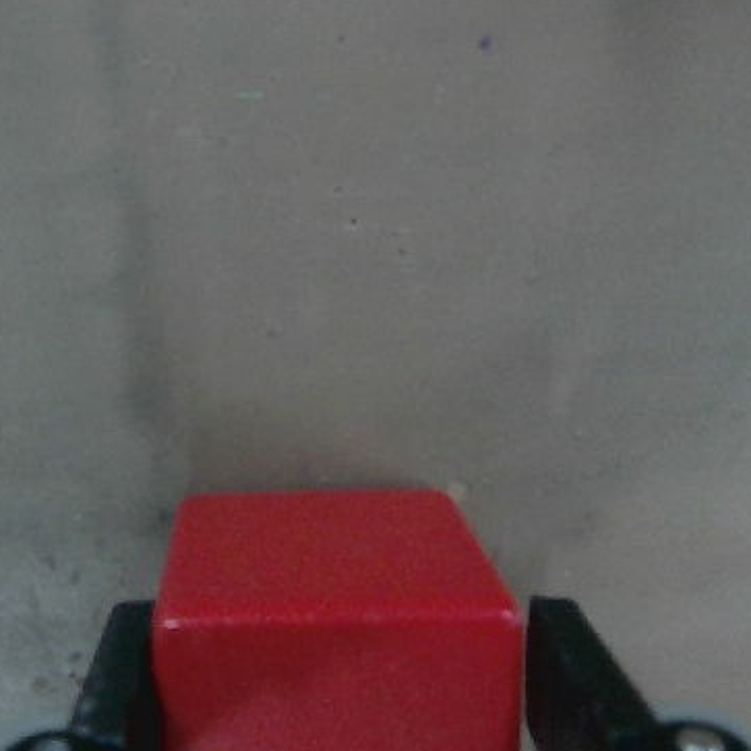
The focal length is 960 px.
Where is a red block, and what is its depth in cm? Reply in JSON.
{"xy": [338, 638], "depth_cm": 12.4}
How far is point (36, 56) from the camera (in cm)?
16.2
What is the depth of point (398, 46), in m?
0.162
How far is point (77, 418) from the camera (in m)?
0.170
